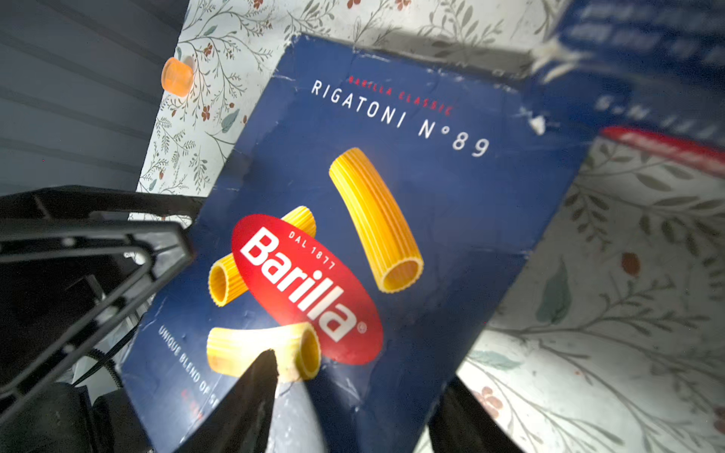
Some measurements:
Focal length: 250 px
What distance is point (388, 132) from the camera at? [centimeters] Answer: 10.0
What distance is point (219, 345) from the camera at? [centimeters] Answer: 11.0
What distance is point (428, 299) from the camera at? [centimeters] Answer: 7.9
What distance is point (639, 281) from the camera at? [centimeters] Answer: 11.1
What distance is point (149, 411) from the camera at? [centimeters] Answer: 12.6
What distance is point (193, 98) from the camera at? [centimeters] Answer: 31.5
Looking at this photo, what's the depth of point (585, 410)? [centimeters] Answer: 11.7
